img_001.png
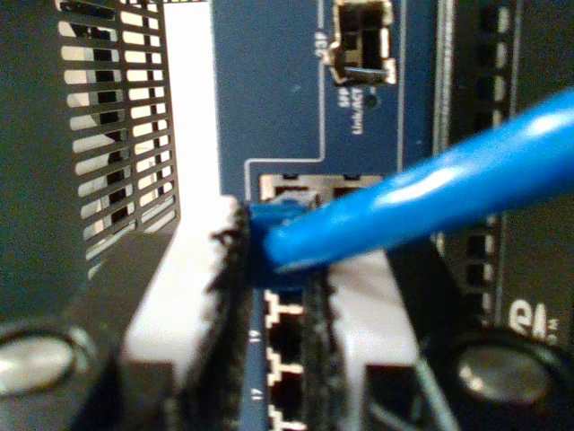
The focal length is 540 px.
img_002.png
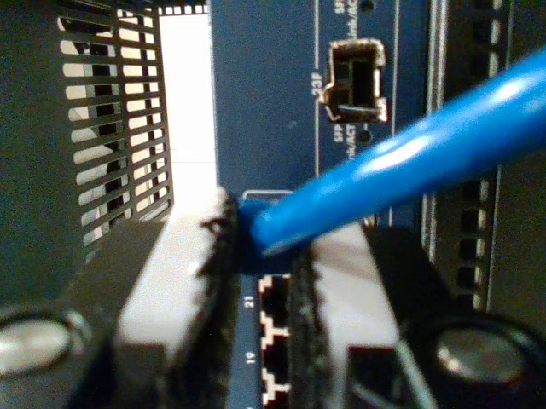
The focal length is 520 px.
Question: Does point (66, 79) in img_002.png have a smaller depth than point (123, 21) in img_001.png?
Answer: Yes.

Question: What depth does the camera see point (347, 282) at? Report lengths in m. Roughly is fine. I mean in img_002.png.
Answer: Roughly 0.07 m.

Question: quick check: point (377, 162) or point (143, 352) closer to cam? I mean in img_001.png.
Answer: Point (143, 352).

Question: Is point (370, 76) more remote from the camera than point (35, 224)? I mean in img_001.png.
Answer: No.

